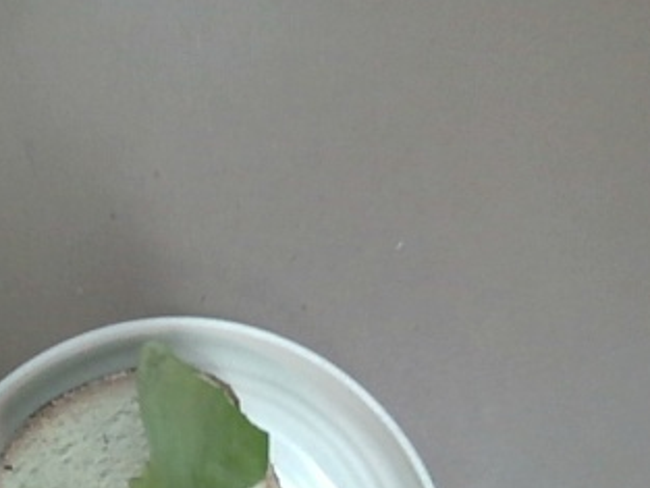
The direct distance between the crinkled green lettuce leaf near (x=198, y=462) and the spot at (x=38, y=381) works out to 0.151 meters.
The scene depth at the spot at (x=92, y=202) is 0.329 meters.
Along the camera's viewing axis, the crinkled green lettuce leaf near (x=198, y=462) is 0.154 meters out.
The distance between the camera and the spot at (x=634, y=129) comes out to 0.351 meters.
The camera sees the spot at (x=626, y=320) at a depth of 0.327 meters.
